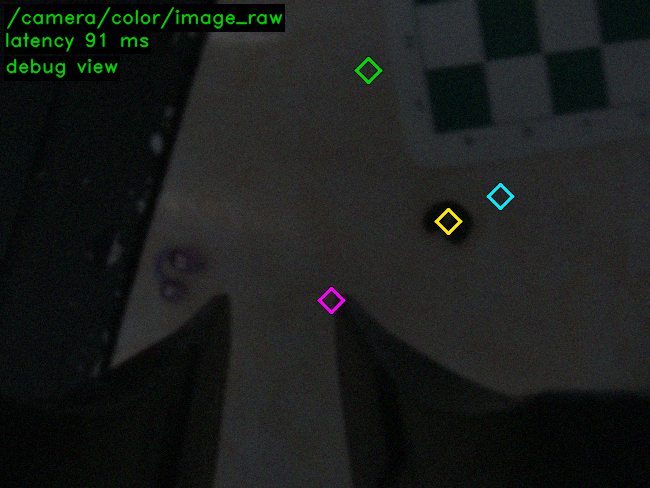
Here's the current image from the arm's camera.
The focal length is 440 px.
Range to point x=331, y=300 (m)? 0.247 meters.
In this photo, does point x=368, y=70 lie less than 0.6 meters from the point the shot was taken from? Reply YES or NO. YES.
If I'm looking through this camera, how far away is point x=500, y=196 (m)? It's 0.263 meters away.
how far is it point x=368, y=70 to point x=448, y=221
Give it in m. Close to 0.097 meters.
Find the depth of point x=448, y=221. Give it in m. About 0.256 meters from the camera.
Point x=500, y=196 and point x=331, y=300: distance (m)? About 0.116 meters apart.
